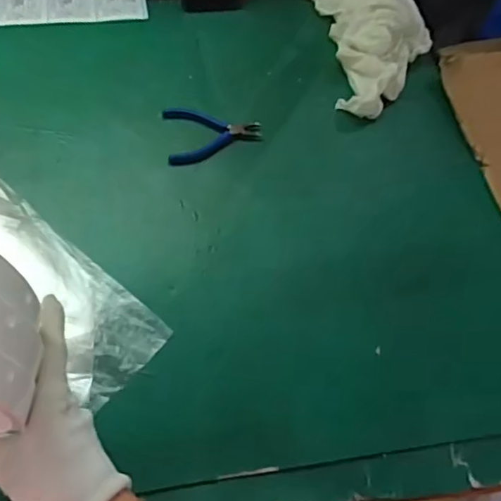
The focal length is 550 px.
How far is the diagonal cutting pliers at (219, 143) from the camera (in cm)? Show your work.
Edges: (162, 112), (260, 138)
Real size across the line of sight ≈ 11.7 cm
Size in pixels = √((260 - 162)² + (138 - 112)²) = 101 px
Depth = focal length · real size / size in pixels = 550 · 11.7 / 101 = 63.7 cm
